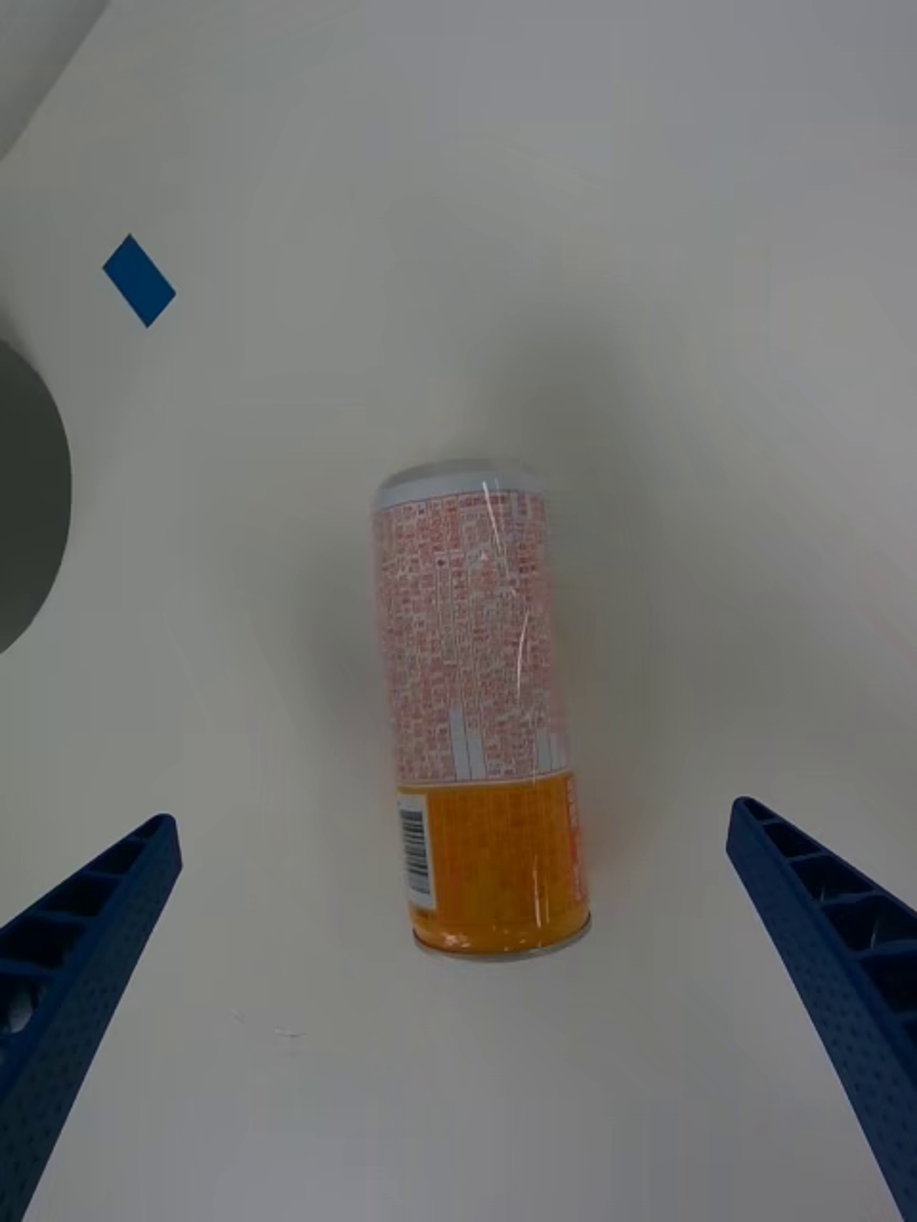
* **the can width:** 46 millimeters
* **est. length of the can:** 129 millimeters
